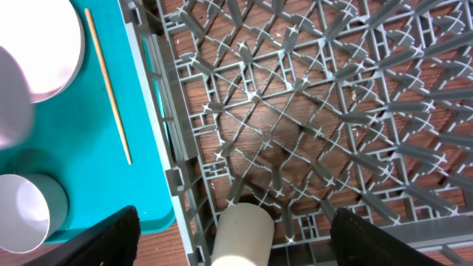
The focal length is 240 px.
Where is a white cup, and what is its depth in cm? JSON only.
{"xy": [33, 199], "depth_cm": 39.4}
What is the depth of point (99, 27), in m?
0.357
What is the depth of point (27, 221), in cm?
39.4
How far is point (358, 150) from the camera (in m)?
0.310
